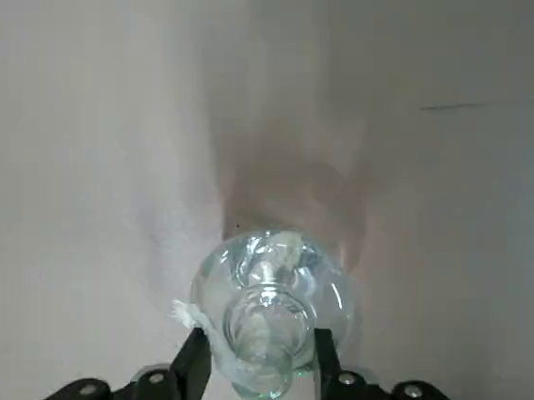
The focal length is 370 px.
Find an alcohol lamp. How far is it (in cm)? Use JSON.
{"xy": [268, 312], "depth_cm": 15.8}
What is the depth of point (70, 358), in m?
0.25
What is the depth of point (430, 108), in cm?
18.2
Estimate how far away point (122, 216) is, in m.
0.21
